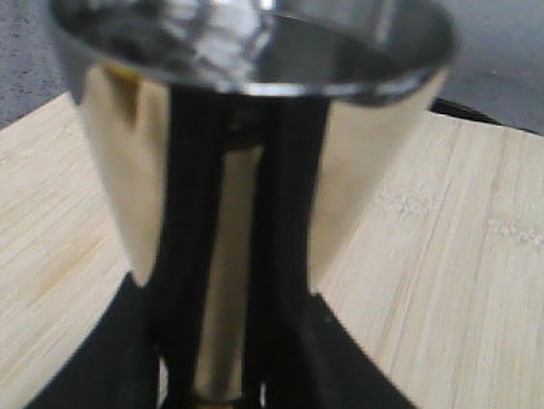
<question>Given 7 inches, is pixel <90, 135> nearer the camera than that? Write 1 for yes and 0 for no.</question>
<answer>1</answer>
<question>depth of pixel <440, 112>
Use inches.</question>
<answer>14.0</answer>
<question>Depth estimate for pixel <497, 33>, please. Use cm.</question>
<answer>49.8</answer>
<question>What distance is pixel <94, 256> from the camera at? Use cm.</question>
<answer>21.7</answer>
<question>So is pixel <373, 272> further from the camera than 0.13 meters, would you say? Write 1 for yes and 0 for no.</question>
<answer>1</answer>
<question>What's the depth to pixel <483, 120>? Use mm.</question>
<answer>348</answer>
